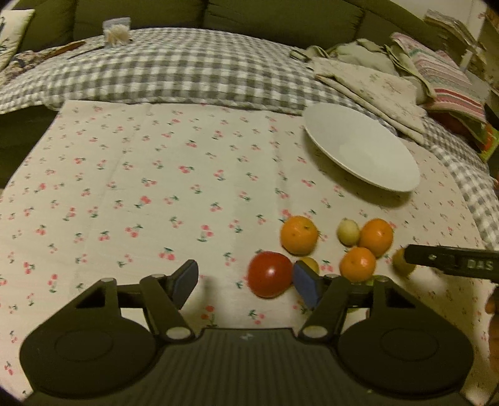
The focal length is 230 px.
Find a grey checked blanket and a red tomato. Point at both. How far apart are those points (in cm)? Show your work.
Grey checked blanket: pixel (167, 65), depth ≈ 32.9 cm
Red tomato: pixel (269, 269), depth ≈ 17.2 cm
Difference in the image plane ≈ 33.3 cm
Depth difference = 32.9 - 17.2 = 15.7 cm
Distance = √(difference in the image plane² + depth difference²) = √(33.3² + 15.7²) = 36.8 cm
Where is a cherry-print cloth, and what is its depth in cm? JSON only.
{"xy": [123, 192], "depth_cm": 22.6}
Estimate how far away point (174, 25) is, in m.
0.604
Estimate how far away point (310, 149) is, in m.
0.329
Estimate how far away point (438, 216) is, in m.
0.291
